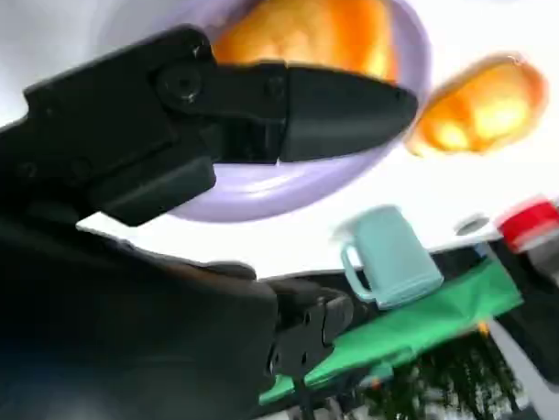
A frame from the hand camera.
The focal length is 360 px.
Find the depth of the surface at x=347, y=363. Report lengths in cm. A rough figure will do. Leave out the unit. 86
Could you estimate how far the surface at x=47, y=13 is from the camera? Report lengths in cm. A rough figure will do. Leave out the unit. 15
What distance separates the loose bread at x=482, y=110 from the camera? Report lengths in cm. A rough figure will do. Leave out the unit. 26
Compute the depth of the plate at x=266, y=183 in camera coordinates. Report lengths in cm. A rough figure will do. Leave out the unit. 28
What's the distance to the surface at x=439, y=185 from the camera position? Report lengths in cm. A rough figure will do. Leave out the unit. 42
Say how far the surface at x=16, y=45 is from the plate at x=266, y=183. Report lengths in cm. A rough figure will do. Leave out the unit. 17
Depth reading at the surface at x=470, y=393? Report lengths in cm. A rough figure will do. Leave out the unit. 357
Is the camera closer to the surface at x=16, y=45 than to the surface at x=491, y=394? Answer yes or no. Yes.
